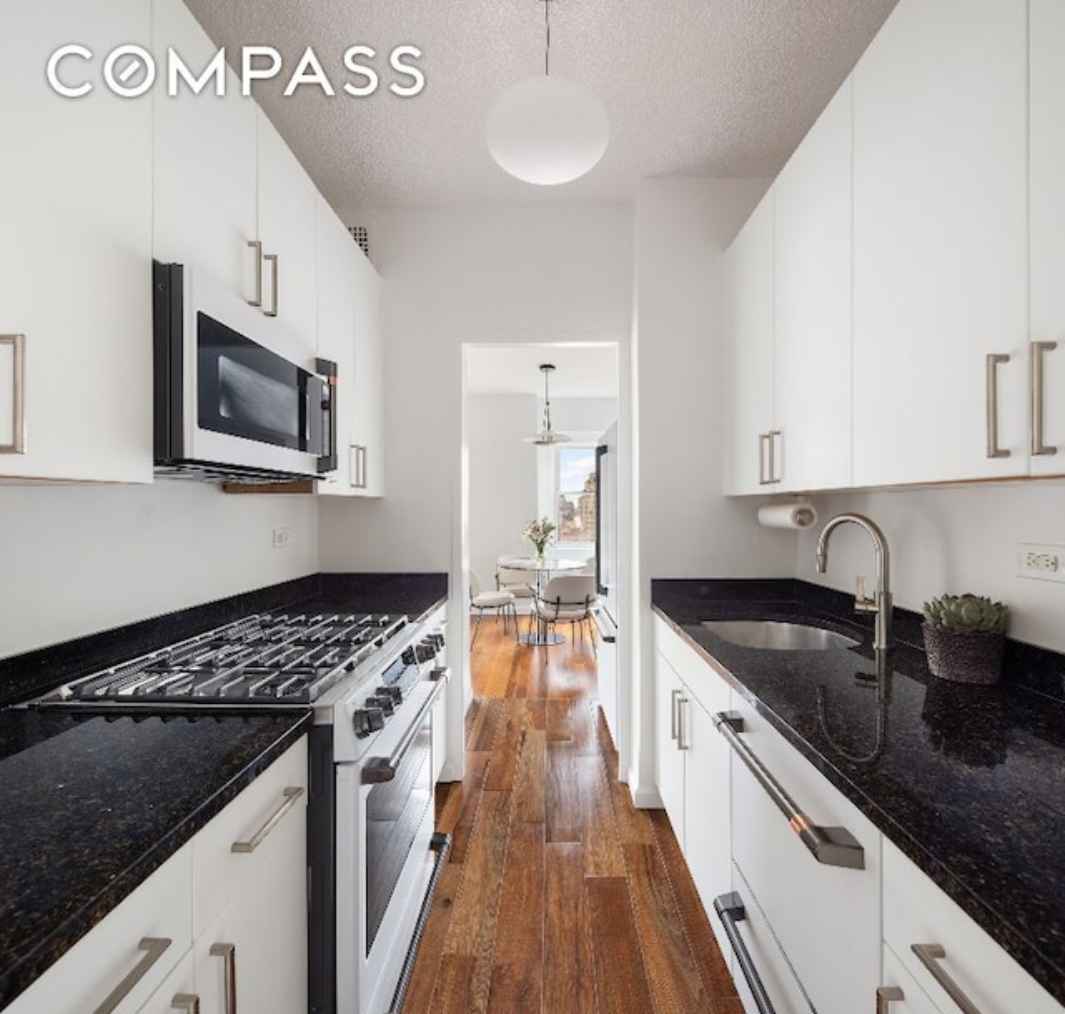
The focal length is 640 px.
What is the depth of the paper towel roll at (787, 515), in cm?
228.3
